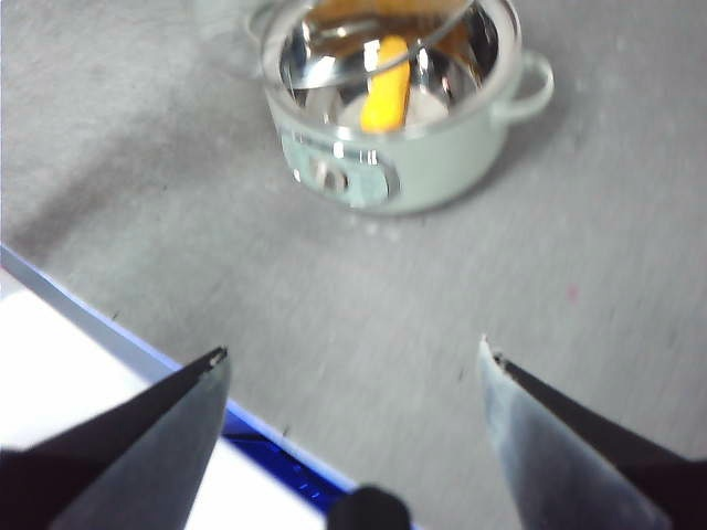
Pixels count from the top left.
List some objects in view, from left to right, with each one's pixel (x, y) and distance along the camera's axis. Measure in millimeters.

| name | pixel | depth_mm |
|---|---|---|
| yellow object | [384, 107] | 488 |
| light green electric pot | [473, 78] | 502 |

